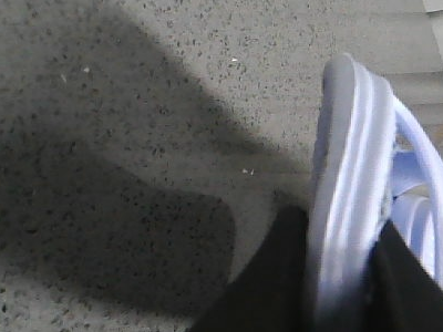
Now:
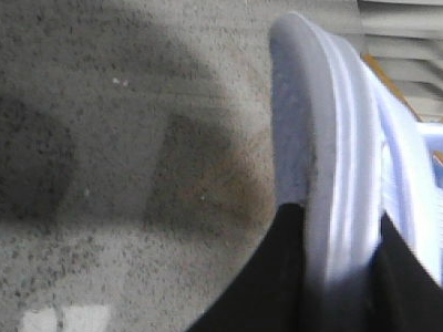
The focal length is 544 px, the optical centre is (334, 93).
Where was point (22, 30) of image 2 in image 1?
[177, 136]
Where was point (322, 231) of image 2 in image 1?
moved
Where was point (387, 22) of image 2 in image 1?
out of view
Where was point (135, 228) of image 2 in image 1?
hidden
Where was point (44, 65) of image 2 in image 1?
[193, 163]
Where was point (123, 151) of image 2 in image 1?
[252, 232]
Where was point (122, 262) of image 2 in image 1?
out of view
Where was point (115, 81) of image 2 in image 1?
[244, 171]
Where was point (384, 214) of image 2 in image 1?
moved
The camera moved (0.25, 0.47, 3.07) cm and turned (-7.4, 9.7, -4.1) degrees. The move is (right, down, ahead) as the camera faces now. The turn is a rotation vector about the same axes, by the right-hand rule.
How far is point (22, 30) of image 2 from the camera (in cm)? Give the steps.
In image 1: (177, 136)
Lens distortion: too large to triangulate
Estimated depth ≈ 20.1 cm
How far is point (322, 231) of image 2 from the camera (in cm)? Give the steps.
In image 1: it moved, so can't triangulate
Estimated depth ≈ 9.3 cm
